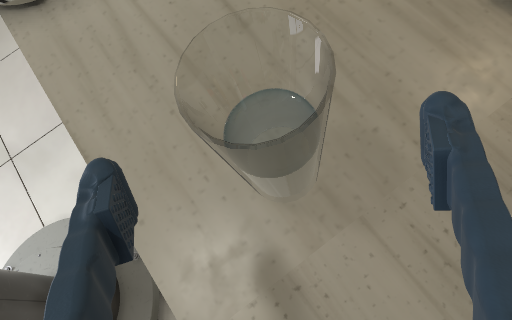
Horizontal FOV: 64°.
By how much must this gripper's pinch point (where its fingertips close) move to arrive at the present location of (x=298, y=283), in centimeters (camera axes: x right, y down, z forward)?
(2.5, 9.0, 11.7)

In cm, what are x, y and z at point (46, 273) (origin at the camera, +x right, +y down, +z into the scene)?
(-59.4, 32.2, 115.7)

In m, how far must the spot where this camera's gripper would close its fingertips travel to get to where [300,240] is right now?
0.144

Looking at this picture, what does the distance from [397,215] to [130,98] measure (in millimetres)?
253

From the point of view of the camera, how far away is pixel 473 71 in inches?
12.93

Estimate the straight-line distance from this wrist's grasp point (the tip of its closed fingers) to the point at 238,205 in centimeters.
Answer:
15.2

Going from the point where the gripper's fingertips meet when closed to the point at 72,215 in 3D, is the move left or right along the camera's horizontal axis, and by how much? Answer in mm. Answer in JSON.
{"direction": "left", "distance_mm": 72}

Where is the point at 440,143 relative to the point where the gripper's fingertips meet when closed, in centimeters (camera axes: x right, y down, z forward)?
(5.4, -0.4, -4.4)

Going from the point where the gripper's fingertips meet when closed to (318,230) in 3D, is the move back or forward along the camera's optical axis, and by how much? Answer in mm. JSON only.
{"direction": "forward", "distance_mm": 128}

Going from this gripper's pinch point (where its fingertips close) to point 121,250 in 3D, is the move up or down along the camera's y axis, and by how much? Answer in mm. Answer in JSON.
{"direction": "down", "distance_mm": 35}

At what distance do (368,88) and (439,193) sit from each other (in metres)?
0.215

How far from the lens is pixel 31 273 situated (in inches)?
41.45

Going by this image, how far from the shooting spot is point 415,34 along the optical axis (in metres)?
0.349

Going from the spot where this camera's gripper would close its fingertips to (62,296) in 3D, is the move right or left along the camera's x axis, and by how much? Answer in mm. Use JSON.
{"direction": "left", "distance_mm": 57}

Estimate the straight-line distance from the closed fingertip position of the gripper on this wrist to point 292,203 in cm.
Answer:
14.5

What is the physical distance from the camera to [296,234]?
0.307 meters

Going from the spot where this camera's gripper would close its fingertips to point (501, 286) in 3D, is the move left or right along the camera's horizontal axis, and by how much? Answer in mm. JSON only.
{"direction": "right", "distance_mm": 44}

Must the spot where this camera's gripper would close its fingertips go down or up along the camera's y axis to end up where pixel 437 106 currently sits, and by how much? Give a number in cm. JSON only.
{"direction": "up", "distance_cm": 1.9}

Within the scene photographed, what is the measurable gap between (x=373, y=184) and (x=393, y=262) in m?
0.059

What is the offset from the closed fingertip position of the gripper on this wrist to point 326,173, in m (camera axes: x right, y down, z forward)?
(0.050, 0.012, 0.143)
